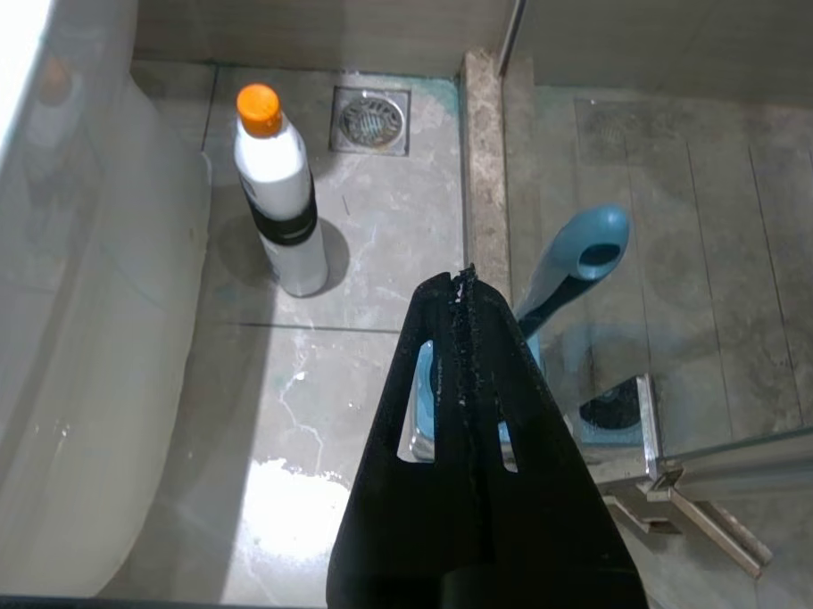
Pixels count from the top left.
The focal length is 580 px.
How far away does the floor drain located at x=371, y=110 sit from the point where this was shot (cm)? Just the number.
75.7
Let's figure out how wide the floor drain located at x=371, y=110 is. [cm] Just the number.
9.6
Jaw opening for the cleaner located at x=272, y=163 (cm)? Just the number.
5.5
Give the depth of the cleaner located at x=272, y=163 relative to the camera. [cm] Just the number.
44.9
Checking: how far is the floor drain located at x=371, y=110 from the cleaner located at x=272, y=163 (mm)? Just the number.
350
